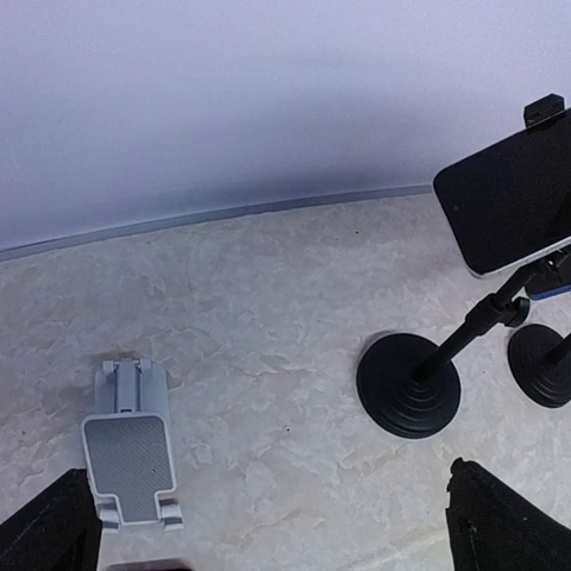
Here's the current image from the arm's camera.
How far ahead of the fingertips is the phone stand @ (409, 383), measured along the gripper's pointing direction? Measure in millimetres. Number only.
239
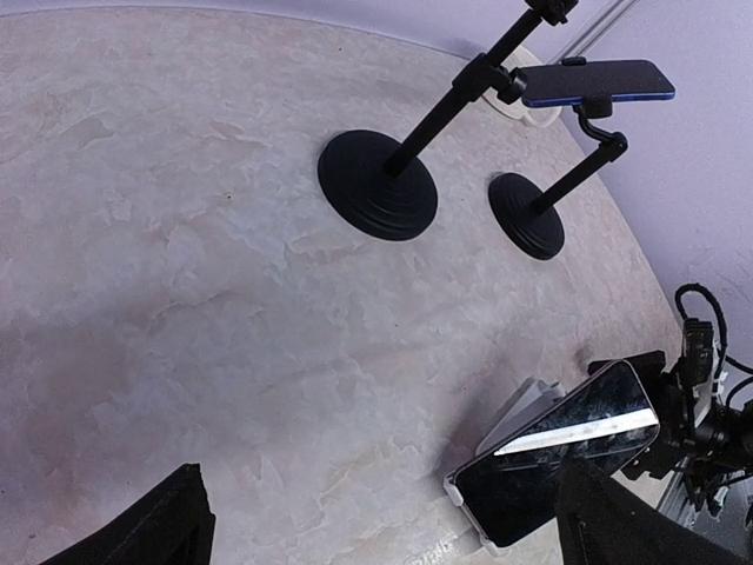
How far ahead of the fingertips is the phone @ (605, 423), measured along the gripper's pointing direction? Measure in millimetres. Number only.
109
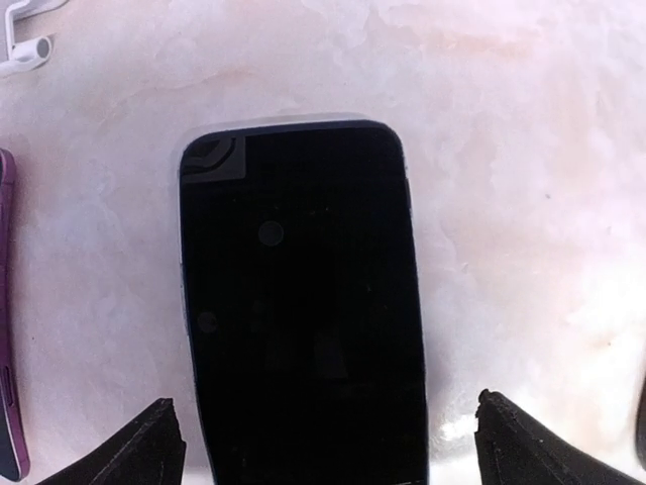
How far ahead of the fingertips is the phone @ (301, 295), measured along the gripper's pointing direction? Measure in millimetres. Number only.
28
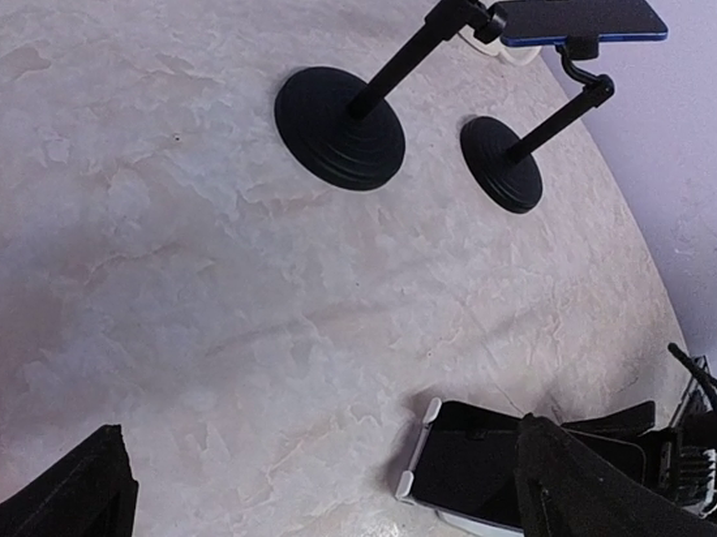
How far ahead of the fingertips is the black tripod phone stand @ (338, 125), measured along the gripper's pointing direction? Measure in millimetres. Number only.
270
